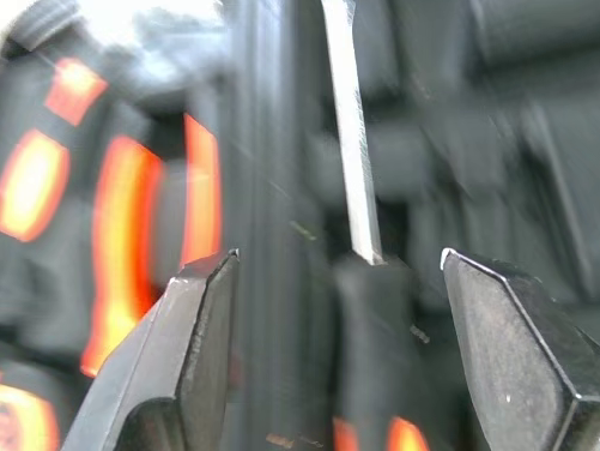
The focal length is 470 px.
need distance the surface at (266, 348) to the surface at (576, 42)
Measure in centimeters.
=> 12.4cm
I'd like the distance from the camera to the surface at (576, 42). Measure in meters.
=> 0.138m
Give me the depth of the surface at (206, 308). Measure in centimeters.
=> 9.7cm
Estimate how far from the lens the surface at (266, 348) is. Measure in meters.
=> 0.124m
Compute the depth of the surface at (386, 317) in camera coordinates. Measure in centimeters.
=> 11.7cm
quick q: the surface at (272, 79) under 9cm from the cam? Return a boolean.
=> false
